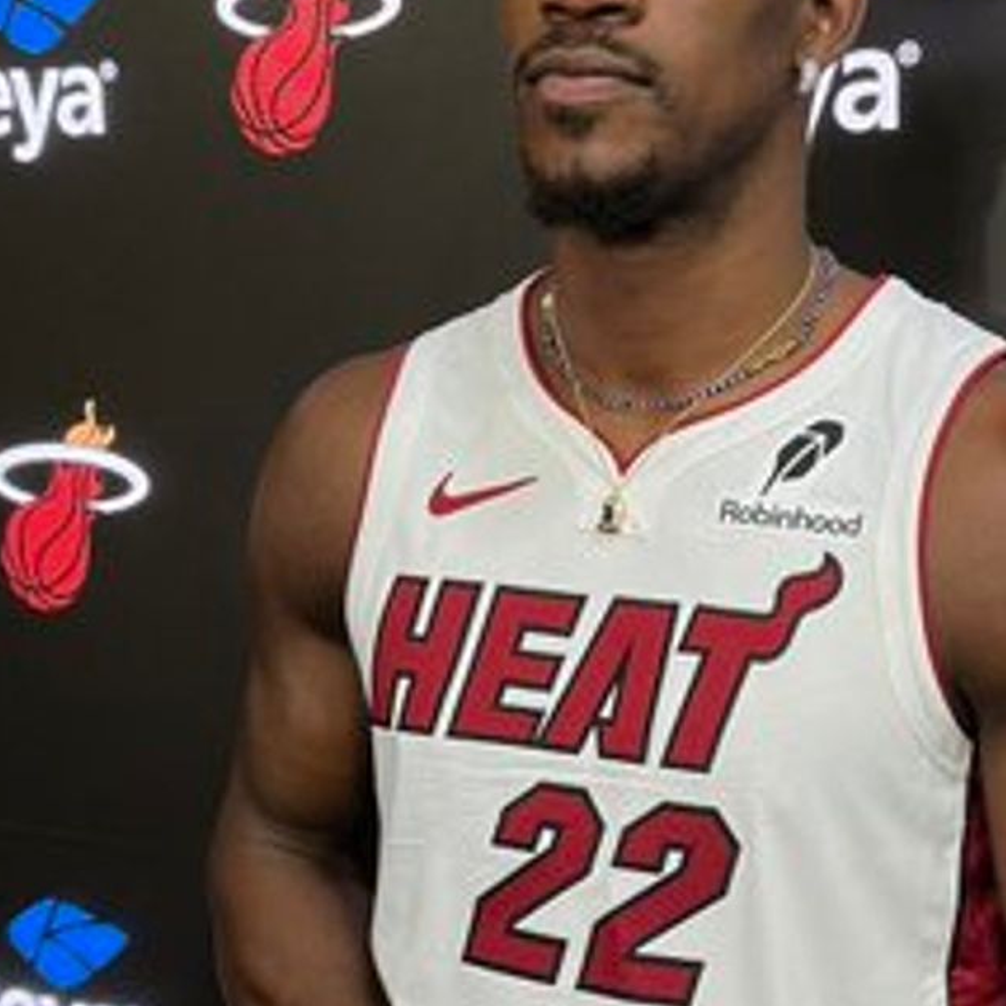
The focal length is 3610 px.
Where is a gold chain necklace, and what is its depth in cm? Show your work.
Pixel: (718, 381)
Opposite edges: (565, 381), (824, 311)
Size in pixels = √((824 - 565)² + (381 - 311)²) = 268 px
Actual size ≈ 14.3 cm
Depth = focal length × actual size / size in pixels = 3610 × 14.3 / 268 = 192.6 cm
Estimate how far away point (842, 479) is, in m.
1.85
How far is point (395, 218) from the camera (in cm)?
231.0
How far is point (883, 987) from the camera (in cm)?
185.1
